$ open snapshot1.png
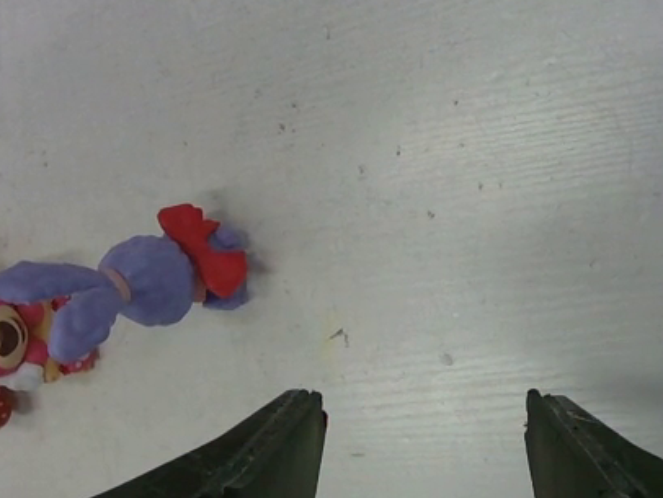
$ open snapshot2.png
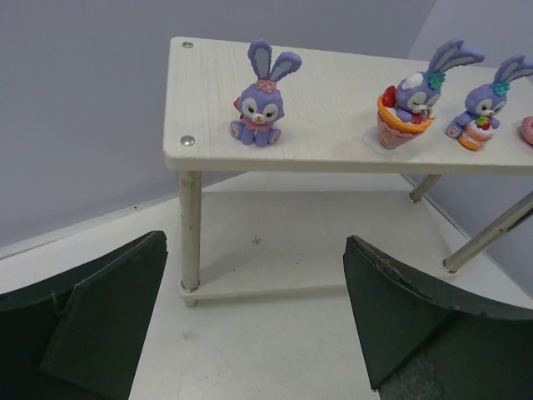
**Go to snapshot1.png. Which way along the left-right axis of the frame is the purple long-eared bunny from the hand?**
left

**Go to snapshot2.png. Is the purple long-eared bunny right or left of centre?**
right

